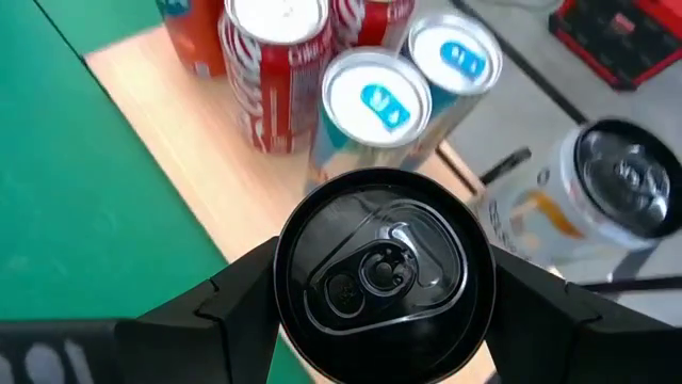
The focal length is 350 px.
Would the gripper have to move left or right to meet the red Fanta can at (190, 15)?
left
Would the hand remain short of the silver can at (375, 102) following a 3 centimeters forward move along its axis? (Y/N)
Y
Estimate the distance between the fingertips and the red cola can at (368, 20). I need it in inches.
6.0 inches
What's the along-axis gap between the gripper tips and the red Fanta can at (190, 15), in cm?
16.0 centimeters
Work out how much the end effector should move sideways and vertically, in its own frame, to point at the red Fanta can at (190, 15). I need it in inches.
left: 4.5 inches; up: 3.4 inches
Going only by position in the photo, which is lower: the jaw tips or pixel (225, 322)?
pixel (225, 322)
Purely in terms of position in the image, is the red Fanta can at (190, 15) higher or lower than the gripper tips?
higher
